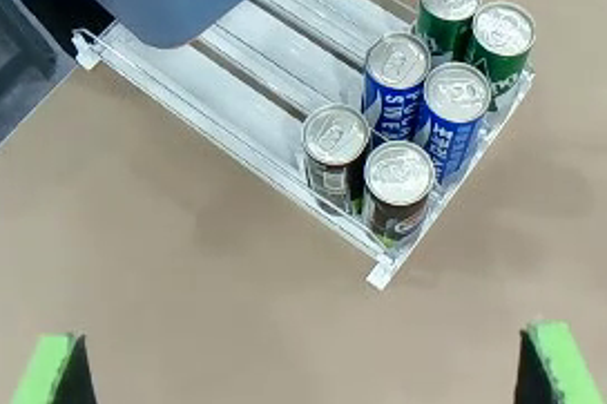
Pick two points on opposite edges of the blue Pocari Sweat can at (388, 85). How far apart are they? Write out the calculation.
Actual span ~ 4.7 cm
Edge pixels: (364, 81), (423, 92)
Apparent span = sqrt((423 - 364)**2 + (92 - 81)**2) = 60 px
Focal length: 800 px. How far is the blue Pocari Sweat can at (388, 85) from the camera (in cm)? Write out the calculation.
Depth = focal length * actual span / apparent span = 800 * 4.7 / 60 = 62.7 cm
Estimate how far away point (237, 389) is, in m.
0.640
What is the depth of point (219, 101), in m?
0.761
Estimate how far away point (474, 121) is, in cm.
59.9
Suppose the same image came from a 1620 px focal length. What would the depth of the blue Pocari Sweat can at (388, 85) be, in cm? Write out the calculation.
Depth = focal length * actual span / apparent span = 1620 * 4.7 / 60 = 126.9 cm
